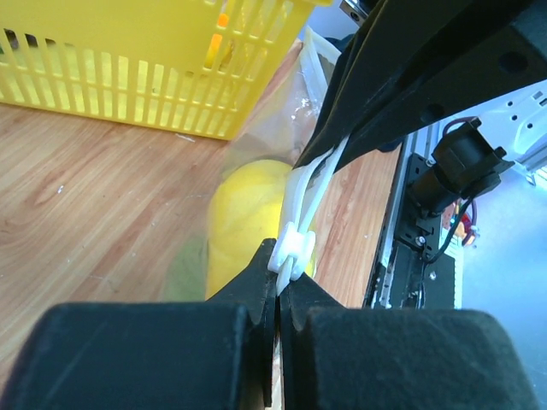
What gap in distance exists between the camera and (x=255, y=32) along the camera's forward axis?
30.4 centimetres

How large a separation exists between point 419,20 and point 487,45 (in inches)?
0.86

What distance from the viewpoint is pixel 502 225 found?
1.920ft

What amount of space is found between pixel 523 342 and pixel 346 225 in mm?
296

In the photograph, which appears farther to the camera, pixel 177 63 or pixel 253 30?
pixel 177 63

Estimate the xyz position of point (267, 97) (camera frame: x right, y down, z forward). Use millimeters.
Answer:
(-19, -176, 533)

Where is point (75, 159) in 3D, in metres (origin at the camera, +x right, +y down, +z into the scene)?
(-0.223, -0.053, 0.362)

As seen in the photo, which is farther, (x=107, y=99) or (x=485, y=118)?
(x=485, y=118)

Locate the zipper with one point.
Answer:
[312, 184]

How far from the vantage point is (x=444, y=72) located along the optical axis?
113 millimetres

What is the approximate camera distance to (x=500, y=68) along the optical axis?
0.334 feet

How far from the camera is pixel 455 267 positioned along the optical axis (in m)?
0.49

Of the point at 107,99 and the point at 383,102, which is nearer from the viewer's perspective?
the point at 383,102

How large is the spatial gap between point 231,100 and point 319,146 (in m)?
0.25

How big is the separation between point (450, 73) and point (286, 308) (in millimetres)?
96

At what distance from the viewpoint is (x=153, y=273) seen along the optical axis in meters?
0.33

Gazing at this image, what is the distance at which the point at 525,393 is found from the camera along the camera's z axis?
3.0 cm

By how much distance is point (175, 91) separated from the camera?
0.36 meters
